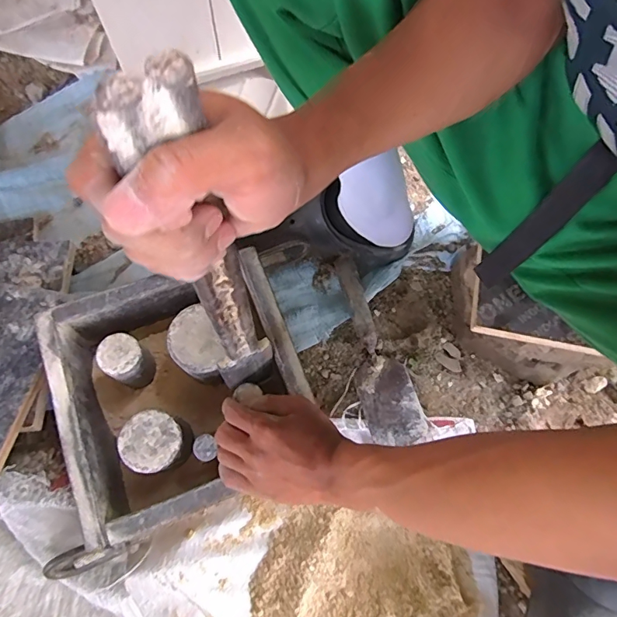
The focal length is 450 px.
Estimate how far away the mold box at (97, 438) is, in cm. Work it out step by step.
Opposite edges: (59, 433), (298, 360)
True span ≈ 26.9 cm
Span in pixels = √((298 − 59)² + (433 − 360)²) = 250 px
Depth = focal length × true span ÷ span in pixels = 450 × 26.9 ÷ 250 = 48.4 cm
